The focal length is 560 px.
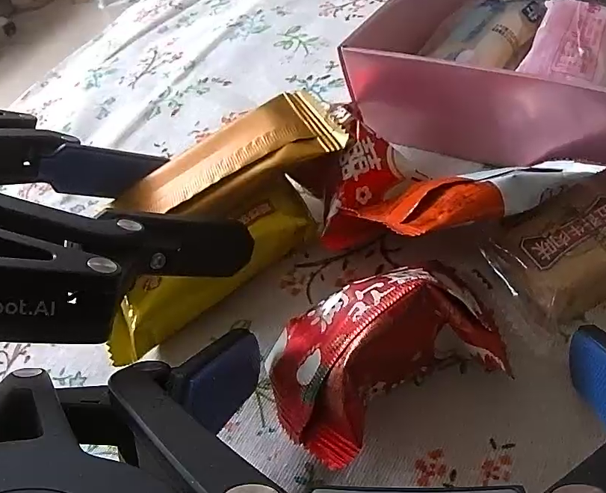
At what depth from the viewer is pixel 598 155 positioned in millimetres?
169

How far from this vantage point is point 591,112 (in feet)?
0.519

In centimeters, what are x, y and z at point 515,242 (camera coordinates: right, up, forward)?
(6.1, 0.1, 15.4)

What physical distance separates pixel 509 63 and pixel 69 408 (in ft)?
0.679

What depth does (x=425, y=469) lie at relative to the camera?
0.459ft

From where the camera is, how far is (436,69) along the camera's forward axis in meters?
0.186

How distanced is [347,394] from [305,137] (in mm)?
93

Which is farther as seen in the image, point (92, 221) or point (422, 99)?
point (422, 99)

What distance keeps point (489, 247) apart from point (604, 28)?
0.396 ft

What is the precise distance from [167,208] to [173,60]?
0.684 feet

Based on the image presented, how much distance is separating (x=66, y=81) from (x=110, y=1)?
5.004 ft

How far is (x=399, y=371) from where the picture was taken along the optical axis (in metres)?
0.146

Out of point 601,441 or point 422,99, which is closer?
point 601,441

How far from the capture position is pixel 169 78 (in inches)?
13.20

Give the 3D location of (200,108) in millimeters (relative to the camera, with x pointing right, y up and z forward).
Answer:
(-58, 74, 297)

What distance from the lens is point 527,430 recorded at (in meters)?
0.137

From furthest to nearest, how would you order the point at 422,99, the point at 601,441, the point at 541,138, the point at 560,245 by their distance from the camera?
the point at 422,99 → the point at 541,138 → the point at 560,245 → the point at 601,441

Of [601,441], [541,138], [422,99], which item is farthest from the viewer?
[422,99]

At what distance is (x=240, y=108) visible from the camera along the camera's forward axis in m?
0.283

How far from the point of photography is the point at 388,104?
0.213 m

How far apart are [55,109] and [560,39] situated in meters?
0.337

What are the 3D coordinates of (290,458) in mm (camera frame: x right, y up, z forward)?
(-5, -60, 152)
